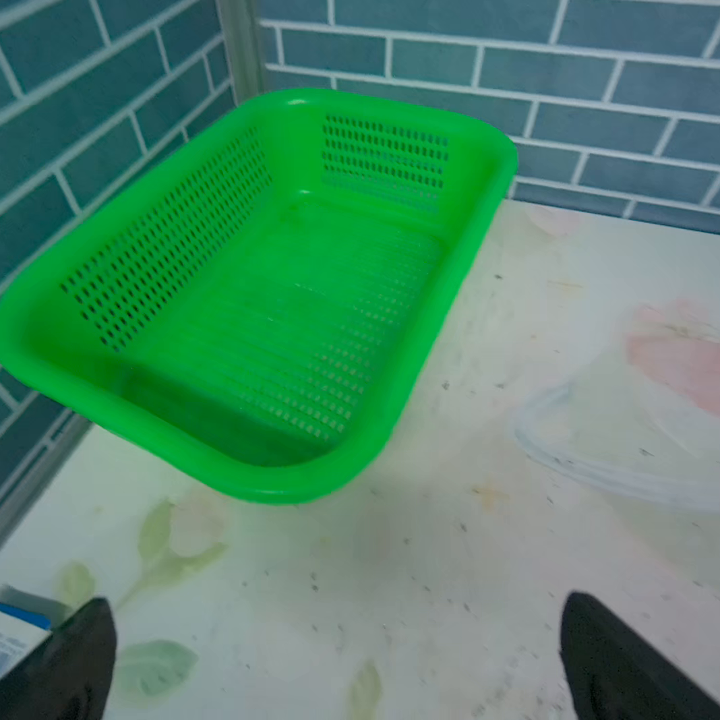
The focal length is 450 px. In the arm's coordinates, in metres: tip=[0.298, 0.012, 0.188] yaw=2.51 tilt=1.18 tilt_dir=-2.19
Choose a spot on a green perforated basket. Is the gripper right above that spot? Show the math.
Green perforated basket: at (228, 319)
Spot straight below the gripper: (339, 705)
Offset right in the picture ≈ -0.093 m
Offset up in the picture ≈ 0.254 m
Picture right, in the arm's axes = (cos(yaw), sin(yaw)) = (cos(2.51), sin(2.51)) = (-0.807, 0.590)
Picture up, in the arm's axes = (-sin(yaw), cos(yaw)) = (-0.590, -0.807)
Move = offset right · picture right + offset up · picture up = -0.093 · (-0.807, 0.590) + 0.254 · (-0.590, -0.807) = (-0.075, -0.260) m
Target = tip + move = (0.298, 0.012) + (-0.075, -0.260) = (0.223, -0.248) m
Length of the move = √((-0.075)² + (-0.260)²) = 0.271 m
Lined up (within 0.02 m)? 0.271 ≥ 0.02, so no
